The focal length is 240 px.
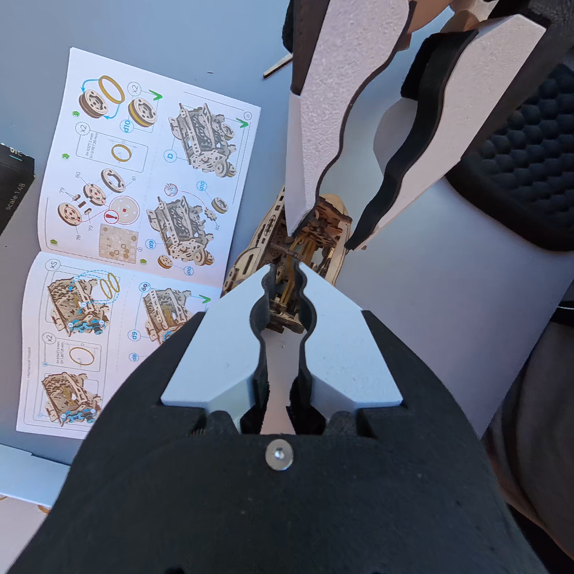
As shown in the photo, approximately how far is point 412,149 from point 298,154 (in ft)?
0.17

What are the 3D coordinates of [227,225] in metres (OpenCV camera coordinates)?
(-0.050, -0.052, 0.201)

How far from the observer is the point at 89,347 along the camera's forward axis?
19.7cm

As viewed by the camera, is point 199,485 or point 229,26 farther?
point 229,26

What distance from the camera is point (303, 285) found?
11.2 cm

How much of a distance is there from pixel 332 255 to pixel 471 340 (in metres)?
0.19

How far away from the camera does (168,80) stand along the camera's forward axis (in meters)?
0.19

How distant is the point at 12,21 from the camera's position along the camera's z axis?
0.562 feet

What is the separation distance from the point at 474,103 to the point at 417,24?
4.2 centimetres

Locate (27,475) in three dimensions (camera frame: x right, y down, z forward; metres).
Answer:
(-0.204, 0.148, 0.189)

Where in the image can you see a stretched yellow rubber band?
(290, 285)

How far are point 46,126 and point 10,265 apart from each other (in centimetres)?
11.0

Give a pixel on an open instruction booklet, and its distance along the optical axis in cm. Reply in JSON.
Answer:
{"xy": [140, 201], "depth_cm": 19.1}

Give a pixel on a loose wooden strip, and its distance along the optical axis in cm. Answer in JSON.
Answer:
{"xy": [276, 65], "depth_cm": 19.2}

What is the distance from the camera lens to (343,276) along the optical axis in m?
0.22

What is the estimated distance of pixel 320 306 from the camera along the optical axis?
0.320 ft

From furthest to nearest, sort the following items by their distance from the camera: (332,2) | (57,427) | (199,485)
(57,427) > (332,2) > (199,485)

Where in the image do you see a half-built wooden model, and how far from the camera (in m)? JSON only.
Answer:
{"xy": [267, 223], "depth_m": 0.155}

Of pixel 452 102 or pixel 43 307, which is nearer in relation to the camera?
pixel 452 102

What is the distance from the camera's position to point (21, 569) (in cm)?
4.0

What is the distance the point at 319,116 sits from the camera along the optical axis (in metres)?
0.09
